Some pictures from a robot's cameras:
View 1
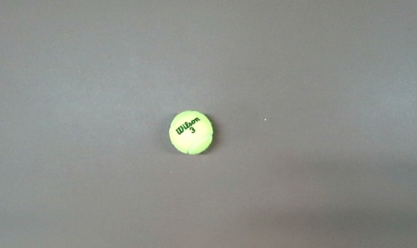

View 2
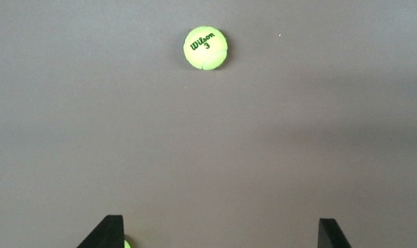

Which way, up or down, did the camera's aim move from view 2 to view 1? up
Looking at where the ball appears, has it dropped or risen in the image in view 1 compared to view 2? dropped
